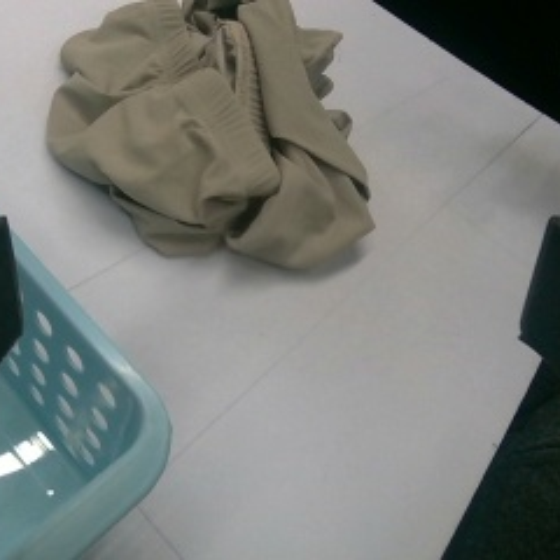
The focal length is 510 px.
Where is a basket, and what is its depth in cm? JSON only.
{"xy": [96, 409], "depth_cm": 15.2}
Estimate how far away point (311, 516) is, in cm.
21.0
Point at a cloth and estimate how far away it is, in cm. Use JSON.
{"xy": [213, 129], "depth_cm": 26.5}
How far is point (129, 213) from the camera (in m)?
0.278
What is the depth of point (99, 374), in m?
0.141
